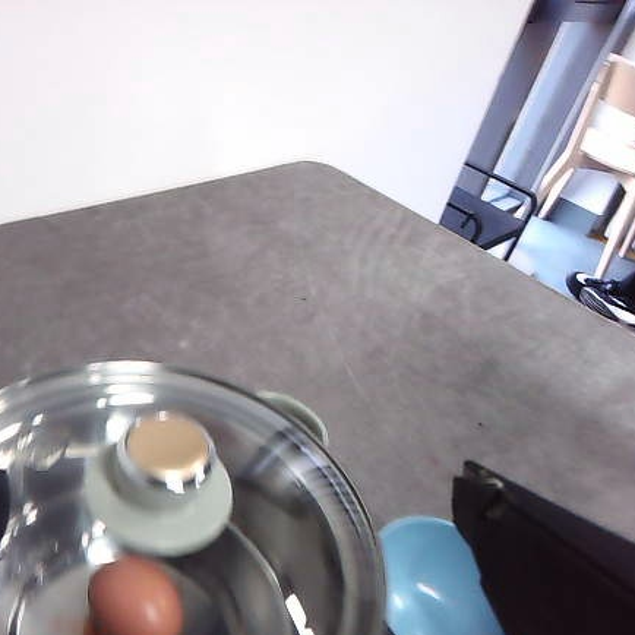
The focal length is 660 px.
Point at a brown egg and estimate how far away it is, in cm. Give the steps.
Pixel: (133, 600)
Edges: (98, 628), (176, 589)
Span in pixels = sqrt((176 - 98)^2 + (628 - 589)^2) = 87 px
Physical span: about 4.6 cm
Distance from the camera = focal length * physical span / span in pixels = 660 * 4.6 / 87 = 34.9 cm
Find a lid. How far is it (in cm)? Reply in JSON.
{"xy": [157, 461], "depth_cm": 29.8}
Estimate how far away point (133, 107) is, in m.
0.819
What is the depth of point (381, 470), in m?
0.590
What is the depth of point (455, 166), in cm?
158.2
